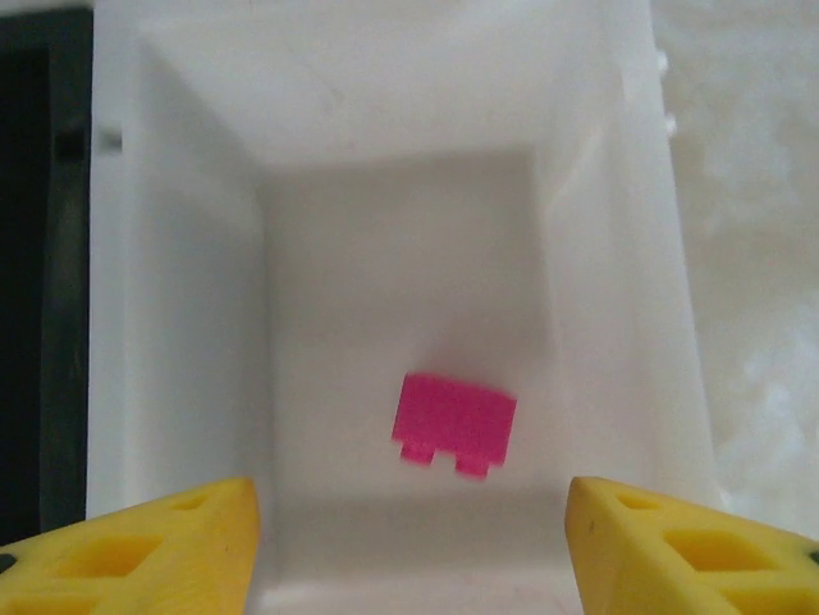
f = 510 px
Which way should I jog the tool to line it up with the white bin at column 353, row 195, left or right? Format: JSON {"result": "left"}
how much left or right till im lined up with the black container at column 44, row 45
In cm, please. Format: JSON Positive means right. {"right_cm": -8.3}
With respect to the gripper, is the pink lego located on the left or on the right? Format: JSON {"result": "right"}
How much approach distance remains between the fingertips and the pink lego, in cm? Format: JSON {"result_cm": 4.3}
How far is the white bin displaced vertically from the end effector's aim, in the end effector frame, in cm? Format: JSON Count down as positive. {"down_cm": -3.2}
